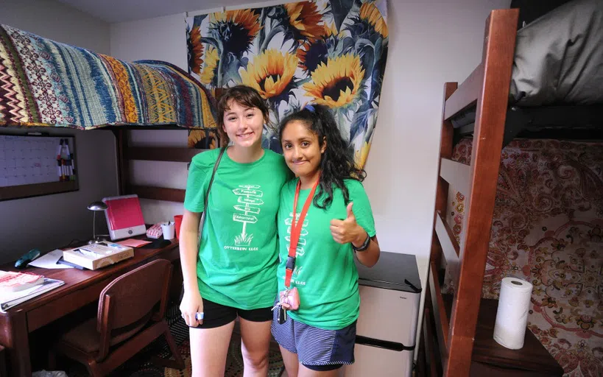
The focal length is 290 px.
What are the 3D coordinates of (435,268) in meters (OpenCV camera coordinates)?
(0.78, 0.47, 1.69)

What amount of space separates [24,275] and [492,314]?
2.31 m

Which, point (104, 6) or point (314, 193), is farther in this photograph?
point (104, 6)

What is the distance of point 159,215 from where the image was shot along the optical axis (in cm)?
250

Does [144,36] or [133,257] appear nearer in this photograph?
[133,257]

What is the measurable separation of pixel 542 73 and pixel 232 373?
211cm

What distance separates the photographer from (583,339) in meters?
1.45

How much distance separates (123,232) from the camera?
2086 millimetres

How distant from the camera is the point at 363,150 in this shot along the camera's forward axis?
179cm

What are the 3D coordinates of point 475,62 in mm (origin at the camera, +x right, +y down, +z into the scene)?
(984, -708, 1625)

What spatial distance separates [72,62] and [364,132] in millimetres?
1498

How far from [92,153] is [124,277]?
145cm

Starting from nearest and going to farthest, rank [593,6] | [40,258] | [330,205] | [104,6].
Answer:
[593,6]
[330,205]
[40,258]
[104,6]

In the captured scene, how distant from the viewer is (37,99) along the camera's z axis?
1.10m

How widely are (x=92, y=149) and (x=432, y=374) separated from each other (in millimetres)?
2776

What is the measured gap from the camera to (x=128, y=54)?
241 centimetres

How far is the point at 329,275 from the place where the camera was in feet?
3.34

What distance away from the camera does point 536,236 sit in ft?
4.90

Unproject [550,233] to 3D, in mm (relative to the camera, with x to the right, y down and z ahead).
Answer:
(1268, 231, 1468)

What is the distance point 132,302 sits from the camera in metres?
1.48

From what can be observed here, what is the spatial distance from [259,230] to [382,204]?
1046mm

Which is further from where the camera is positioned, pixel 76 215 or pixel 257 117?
pixel 76 215

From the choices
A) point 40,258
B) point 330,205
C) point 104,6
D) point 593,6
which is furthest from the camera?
point 104,6
